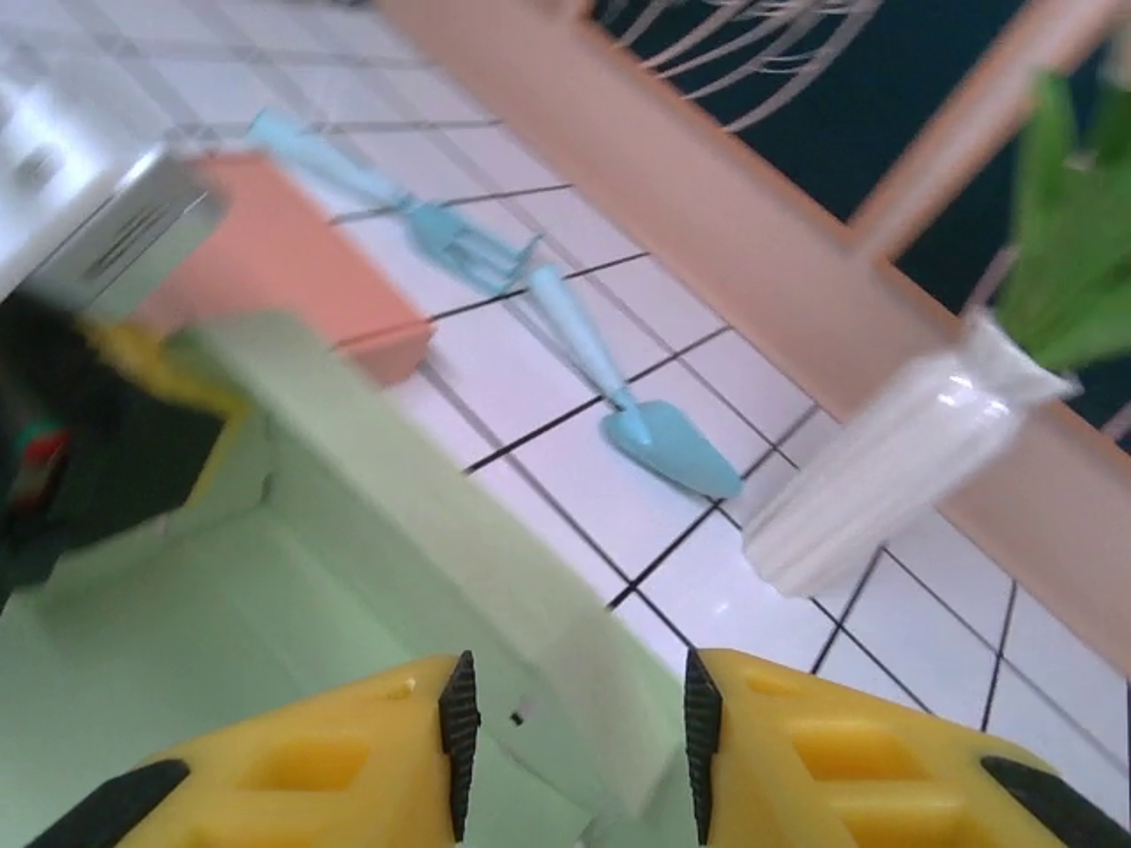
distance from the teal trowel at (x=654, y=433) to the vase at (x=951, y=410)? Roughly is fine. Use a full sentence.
Taking depth into account, the teal trowel at (x=654, y=433) and the vase at (x=951, y=410) are 7 in apart.
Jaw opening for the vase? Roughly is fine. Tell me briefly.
The vase is roughly 2 in across.
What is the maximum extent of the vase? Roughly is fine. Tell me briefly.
The longest measurement of the vase is around 7 in.
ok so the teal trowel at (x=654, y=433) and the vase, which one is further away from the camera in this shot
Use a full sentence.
As for the teal trowel at (x=654, y=433) and the vase, the farther away is the teal trowel.
